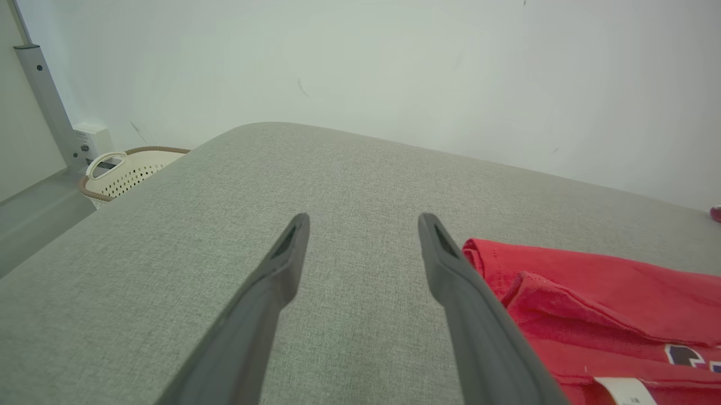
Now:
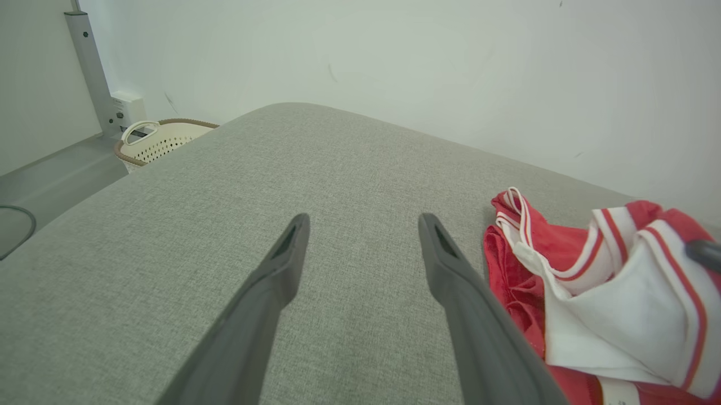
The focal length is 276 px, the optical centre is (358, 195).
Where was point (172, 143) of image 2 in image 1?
[142, 172]
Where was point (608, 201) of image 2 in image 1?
[595, 199]
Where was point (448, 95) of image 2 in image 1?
[421, 101]
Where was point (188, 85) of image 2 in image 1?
[154, 111]
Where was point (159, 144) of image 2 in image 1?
[127, 175]
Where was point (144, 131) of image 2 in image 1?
[112, 162]
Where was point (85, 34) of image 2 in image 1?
[39, 67]
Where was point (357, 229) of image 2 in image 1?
[330, 263]
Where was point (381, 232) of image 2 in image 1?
[357, 264]
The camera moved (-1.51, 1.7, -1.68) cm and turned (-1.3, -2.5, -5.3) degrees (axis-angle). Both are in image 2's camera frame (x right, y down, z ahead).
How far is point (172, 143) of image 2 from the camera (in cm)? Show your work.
Same point in image 1: (142, 172)
Lens distortion: small
Corrected for the turn = (142, 172) rotated by (1.3, 2.5, 5.3) degrees = (163, 148)
Disparity in x = 163 - 172 = -9 px, too small to triangulate
Depth by eye ≈ 73.4 cm
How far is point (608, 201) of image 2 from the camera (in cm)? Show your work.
Same point in image 1: (595, 199)
Lens distortion: too large to triangulate
Depth by eye ≈ 35.7 cm
